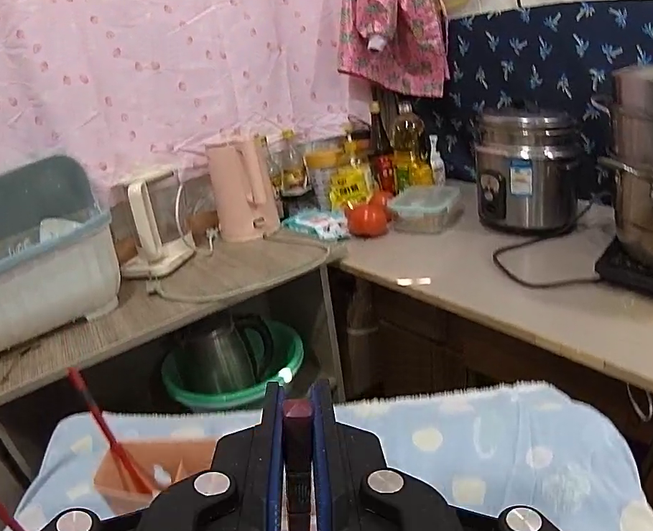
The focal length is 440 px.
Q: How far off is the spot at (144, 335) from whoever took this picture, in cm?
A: Close to 70.7 centimeters.
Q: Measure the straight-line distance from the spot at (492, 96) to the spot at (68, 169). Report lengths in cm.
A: It comes to 110.4 centimeters.
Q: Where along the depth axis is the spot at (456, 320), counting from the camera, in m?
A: Roughly 0.896 meters from the viewpoint.
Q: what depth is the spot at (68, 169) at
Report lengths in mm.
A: Maybe 794 millimeters.
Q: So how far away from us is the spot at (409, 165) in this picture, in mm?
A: Close to 1190 millimeters.
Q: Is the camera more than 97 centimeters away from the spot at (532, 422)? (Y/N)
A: N
